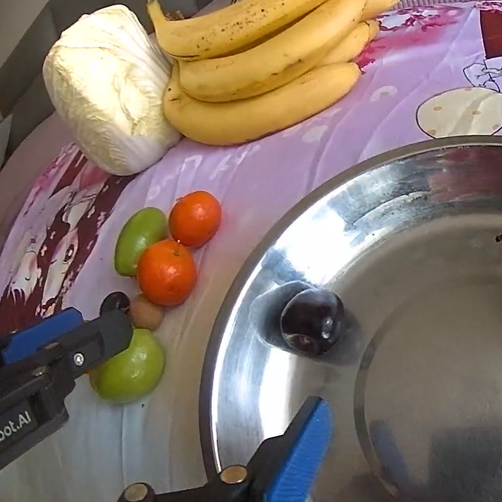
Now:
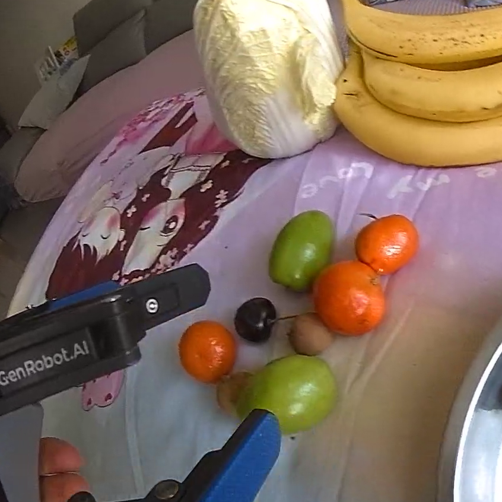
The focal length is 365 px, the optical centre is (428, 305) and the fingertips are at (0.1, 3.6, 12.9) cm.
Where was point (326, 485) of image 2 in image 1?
[162, 442]
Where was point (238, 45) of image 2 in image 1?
[73, 91]
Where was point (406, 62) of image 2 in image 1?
[208, 57]
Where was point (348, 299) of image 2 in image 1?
[158, 273]
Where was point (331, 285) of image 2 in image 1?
[143, 265]
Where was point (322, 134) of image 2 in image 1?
[167, 140]
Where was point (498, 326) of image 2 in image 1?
[250, 261]
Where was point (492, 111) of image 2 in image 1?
[285, 74]
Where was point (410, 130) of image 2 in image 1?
[222, 114]
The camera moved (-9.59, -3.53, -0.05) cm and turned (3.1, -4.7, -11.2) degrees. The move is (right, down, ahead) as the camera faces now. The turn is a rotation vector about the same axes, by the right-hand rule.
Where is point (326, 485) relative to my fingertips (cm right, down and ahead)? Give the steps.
Same point in image 1: (162, 442)
Lens distortion: too large to triangulate
Estimated depth ~ 16.1 cm
Right of the camera ~ -5.1 cm
Down from the camera ~ 9.0 cm
From the fingertips = (right, down, depth) - fingertips = (-5.1, 9.0, 16.1) - (0.1, 3.6, 12.9) = (-5.2, 5.4, 3.2) cm
Would closing now pinch that exact spot? no
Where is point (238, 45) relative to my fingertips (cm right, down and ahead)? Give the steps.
Same point in image 1: (73, 91)
Lens distortion: too large to triangulate
Estimated depth ~ 16.0 cm
Right of the camera ~ -11.8 cm
Down from the camera ~ -16.1 cm
From the fingertips = (right, down, depth) - fingertips = (-11.8, -16.1, 16.0) - (0.1, 3.6, 12.9) = (-11.9, -19.7, 3.1) cm
Would closing now pinch that exact spot? no
